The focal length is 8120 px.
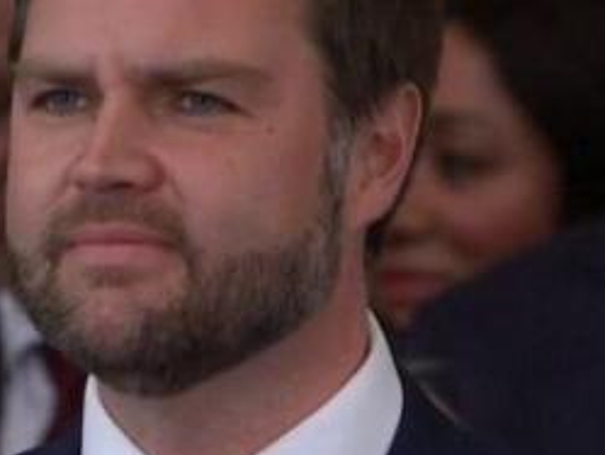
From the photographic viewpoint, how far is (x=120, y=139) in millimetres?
5843

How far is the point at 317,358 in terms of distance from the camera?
19.5 ft

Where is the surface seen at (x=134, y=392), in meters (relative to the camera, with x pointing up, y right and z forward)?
(-0.12, -0.12, 5.92)

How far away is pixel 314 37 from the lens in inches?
233

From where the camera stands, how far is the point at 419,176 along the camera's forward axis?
6609 mm

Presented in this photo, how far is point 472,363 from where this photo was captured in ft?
21.6

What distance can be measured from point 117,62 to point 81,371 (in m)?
0.52

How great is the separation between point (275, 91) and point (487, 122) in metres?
0.73

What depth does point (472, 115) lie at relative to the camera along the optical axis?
6.61 metres

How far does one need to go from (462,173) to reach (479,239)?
0.19 ft

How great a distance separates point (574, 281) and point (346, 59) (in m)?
0.75

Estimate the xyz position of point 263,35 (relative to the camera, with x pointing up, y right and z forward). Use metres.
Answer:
(0.14, -0.03, 5.93)

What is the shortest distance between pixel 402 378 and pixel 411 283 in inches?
23.9

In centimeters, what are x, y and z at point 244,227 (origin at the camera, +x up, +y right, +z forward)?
(0, -4, 587)

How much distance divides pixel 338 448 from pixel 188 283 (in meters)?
0.19

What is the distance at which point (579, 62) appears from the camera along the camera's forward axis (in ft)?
21.9

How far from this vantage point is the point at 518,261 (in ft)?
21.9

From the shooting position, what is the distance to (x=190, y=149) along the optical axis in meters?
5.87
